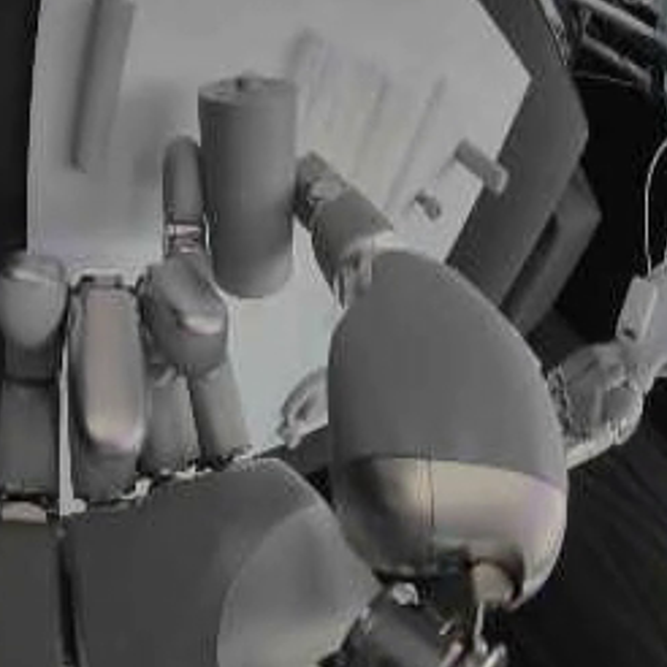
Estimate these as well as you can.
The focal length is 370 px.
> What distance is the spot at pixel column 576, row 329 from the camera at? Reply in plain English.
The spot at pixel column 576, row 329 sits about 111.4 inches away.
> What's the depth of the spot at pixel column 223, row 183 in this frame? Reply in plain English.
4.2 inches or so.
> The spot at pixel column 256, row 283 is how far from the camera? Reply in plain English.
5.2 inches from the camera.
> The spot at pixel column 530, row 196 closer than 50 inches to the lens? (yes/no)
Yes
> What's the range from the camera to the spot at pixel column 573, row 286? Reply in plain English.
Its depth is about 110.5 inches.
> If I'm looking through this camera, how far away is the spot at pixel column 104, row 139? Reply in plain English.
It's 3.9 inches away.
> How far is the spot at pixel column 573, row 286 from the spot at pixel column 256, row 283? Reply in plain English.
Around 133.7 inches.
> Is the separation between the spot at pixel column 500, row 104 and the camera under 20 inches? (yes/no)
Yes
